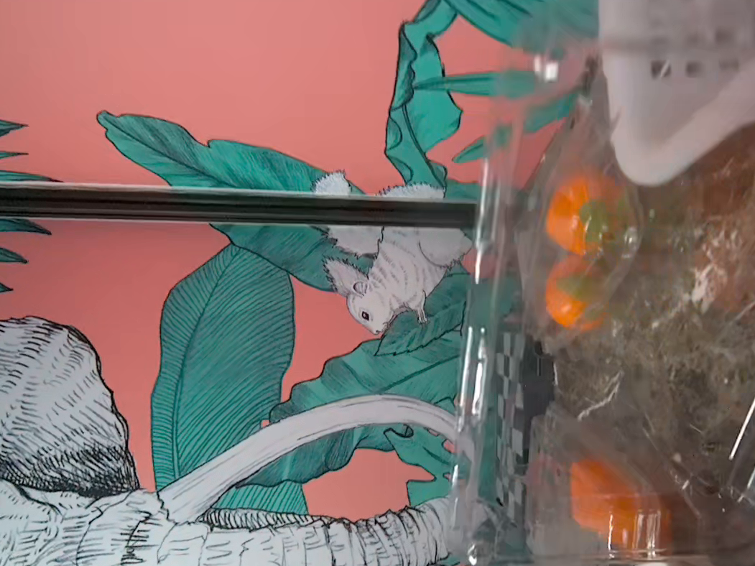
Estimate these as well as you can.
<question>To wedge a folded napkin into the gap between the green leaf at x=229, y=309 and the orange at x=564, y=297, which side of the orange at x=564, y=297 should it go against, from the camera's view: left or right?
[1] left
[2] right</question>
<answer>1</answer>
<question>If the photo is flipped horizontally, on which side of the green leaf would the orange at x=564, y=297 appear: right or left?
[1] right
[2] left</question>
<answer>2</answer>
